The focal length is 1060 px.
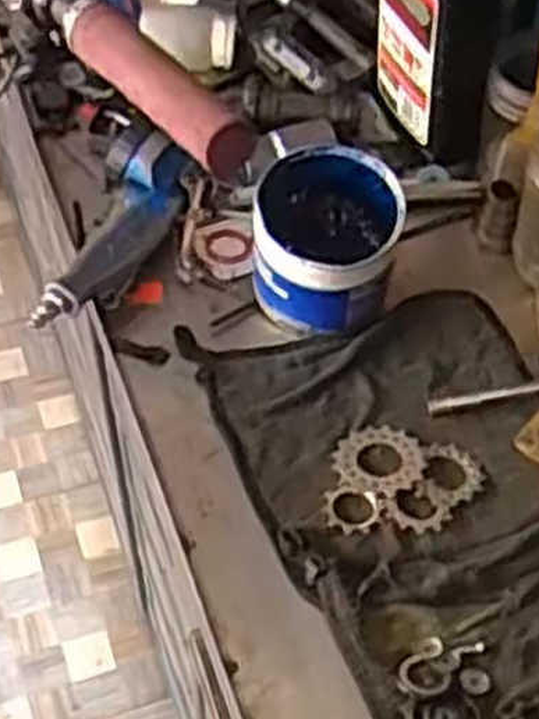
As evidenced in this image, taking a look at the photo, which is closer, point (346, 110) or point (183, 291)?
point (183, 291)

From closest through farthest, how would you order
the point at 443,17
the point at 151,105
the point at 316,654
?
the point at 151,105 < the point at 316,654 < the point at 443,17

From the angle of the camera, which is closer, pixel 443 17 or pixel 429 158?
pixel 443 17

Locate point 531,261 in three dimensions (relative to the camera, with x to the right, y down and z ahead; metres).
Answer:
(0.193, -0.072, 0.788)

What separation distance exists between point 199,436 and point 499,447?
0.656 feet

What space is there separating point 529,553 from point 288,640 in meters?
0.160

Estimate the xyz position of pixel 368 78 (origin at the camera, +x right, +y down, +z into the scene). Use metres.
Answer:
(0.083, -0.232, 0.917)

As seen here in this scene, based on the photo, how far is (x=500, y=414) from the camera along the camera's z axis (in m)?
0.720

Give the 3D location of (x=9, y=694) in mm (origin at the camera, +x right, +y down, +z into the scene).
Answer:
(-363, 465, 1454)

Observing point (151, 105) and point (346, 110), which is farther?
point (346, 110)

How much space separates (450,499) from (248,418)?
14.7cm

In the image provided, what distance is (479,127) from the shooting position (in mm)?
846

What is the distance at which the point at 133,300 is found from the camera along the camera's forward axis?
2.563 ft

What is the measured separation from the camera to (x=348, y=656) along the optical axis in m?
0.603

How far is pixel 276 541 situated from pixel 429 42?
0.393 m

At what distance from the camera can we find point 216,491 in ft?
2.245

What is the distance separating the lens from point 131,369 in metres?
0.744

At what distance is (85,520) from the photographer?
5.355 feet

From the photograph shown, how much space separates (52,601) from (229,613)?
3.217 ft

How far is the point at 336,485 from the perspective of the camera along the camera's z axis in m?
0.682

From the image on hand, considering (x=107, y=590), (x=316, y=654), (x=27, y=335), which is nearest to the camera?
(x=316, y=654)

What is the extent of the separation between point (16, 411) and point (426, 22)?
1.147 meters

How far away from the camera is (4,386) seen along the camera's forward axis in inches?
71.11
